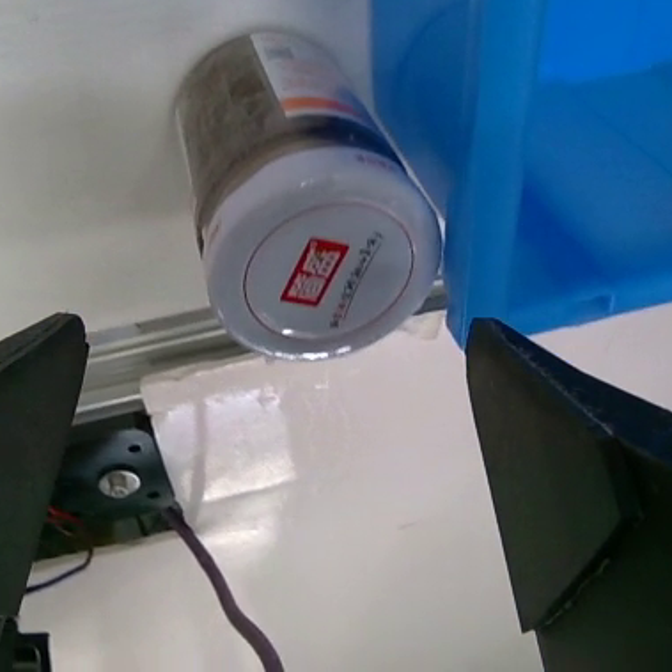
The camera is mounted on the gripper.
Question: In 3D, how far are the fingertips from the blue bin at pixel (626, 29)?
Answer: 19.8 centimetres

